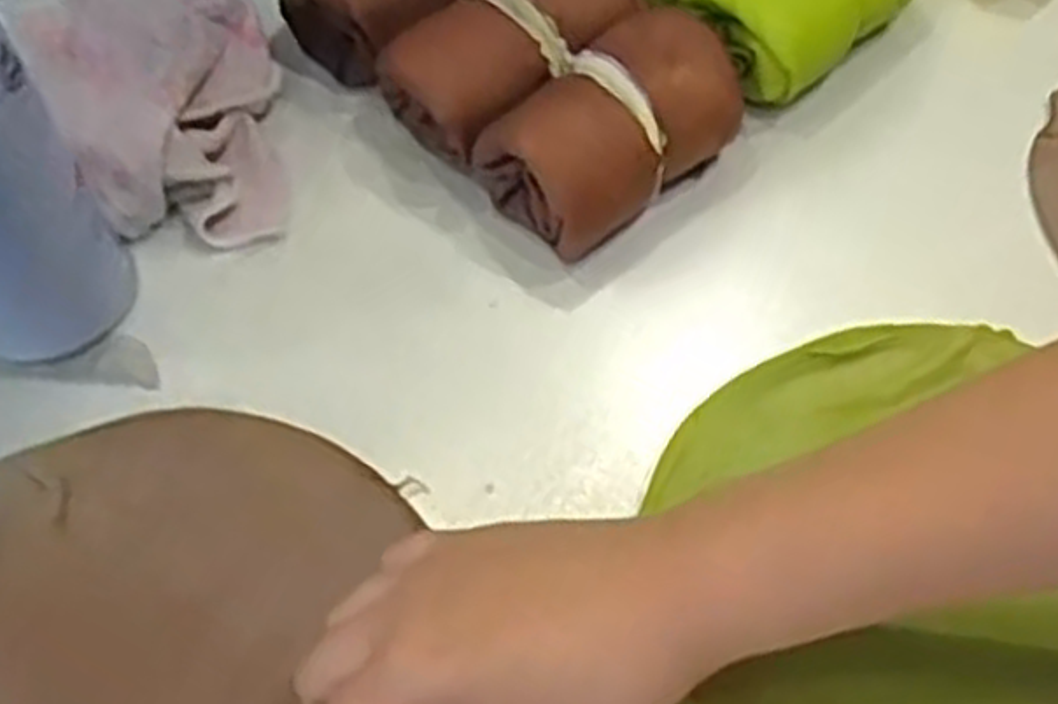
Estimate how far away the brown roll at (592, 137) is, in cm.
51.2
